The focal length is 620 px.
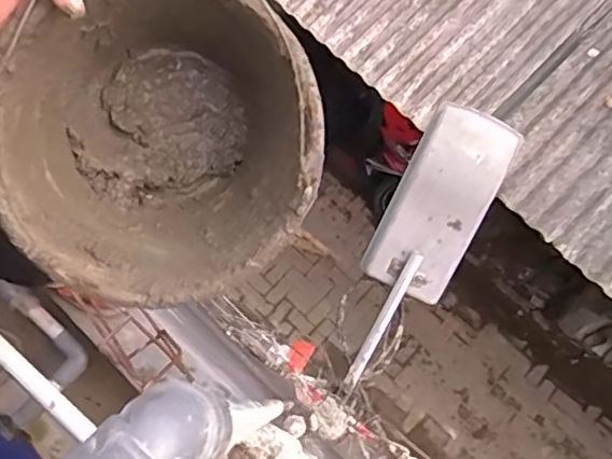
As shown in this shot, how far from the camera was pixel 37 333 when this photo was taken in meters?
0.98

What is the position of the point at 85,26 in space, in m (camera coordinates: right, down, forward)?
(-0.171, -0.157, 0.479)

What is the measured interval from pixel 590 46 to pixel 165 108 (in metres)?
1.61

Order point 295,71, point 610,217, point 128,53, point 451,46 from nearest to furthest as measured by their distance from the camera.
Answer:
point 295,71 < point 128,53 < point 610,217 < point 451,46

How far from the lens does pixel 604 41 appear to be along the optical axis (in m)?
1.82

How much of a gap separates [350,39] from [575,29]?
66.7cm

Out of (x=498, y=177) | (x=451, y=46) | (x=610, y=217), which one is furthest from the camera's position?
(x=451, y=46)

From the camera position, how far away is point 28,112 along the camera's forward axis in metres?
0.48

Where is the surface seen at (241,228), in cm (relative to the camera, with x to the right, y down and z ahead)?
(-5.5, 0.0, 53.0)

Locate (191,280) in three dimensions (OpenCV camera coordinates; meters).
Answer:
(-0.094, 0.042, 0.508)

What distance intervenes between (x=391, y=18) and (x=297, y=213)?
1608 mm

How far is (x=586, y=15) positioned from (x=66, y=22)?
1743mm

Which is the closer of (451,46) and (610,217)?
(610,217)

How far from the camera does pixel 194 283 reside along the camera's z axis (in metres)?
0.50

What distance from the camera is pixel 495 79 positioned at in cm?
181.2

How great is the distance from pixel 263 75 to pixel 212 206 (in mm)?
146

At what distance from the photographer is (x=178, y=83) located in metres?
0.59

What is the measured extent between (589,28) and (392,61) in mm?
579

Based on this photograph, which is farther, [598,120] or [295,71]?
[598,120]

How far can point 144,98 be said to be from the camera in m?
0.60

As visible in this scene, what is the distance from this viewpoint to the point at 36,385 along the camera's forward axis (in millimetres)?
753

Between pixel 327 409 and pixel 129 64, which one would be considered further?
pixel 327 409

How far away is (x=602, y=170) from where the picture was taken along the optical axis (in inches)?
68.34
